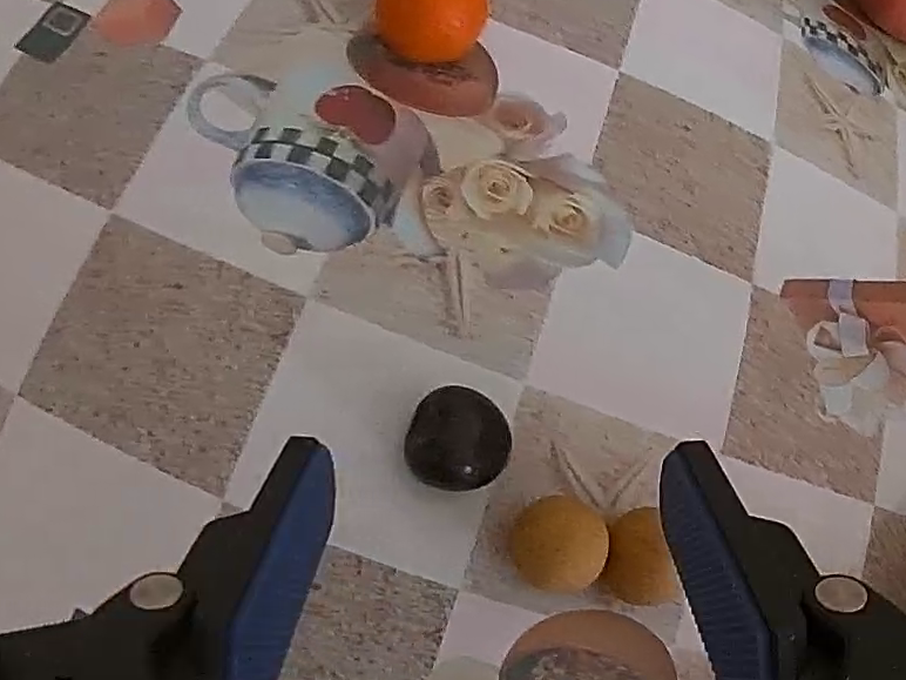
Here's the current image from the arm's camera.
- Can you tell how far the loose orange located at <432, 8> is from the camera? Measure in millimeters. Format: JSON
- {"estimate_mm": 219}
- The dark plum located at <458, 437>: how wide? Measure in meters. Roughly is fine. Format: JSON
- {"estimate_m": 0.03}
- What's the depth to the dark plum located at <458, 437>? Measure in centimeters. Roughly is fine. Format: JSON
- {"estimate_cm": 18}
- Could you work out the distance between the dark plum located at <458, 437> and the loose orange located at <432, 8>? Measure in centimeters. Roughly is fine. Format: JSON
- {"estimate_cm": 13}
